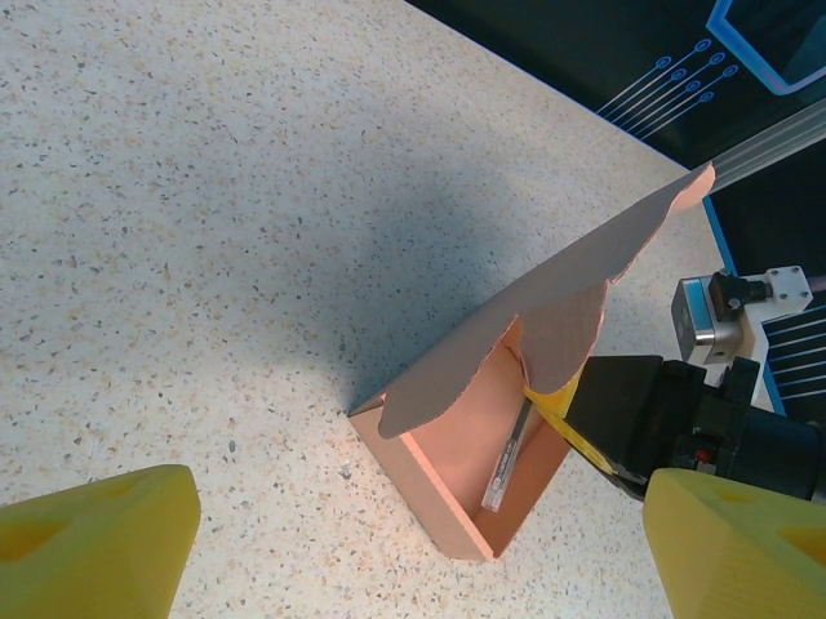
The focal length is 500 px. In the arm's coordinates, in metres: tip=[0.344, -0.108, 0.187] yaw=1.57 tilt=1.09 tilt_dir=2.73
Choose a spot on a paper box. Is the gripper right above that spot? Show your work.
Paper box: at (532, 315)
Going straight down, the gripper lands at: (179, 530)
Gap right in the image: about 0.071 m
Gap up in the image: about 0.069 m
Image right, in the arm's axes = (cos(yaw), sin(yaw)) = (cos(1.57), sin(1.57)) = (0.001, 1.000)
Image up, in the arm's axes = (-sin(yaw), cos(yaw)) = (-1.000, 0.001)
Move = gap right * image right + gap up * image up = 0.071 * (0.001, 1.000) + 0.069 * (-1.000, 0.001) = (-0.069, 0.071) m
Target = tip + move = (0.344, -0.108) + (-0.069, 0.071) = (0.275, -0.037) m
Length of the move = sqrt((-0.069)^2 + 0.071^2) = 0.099 m
Lined up (within 0.02 m)? 0.099 >= 0.02, so no
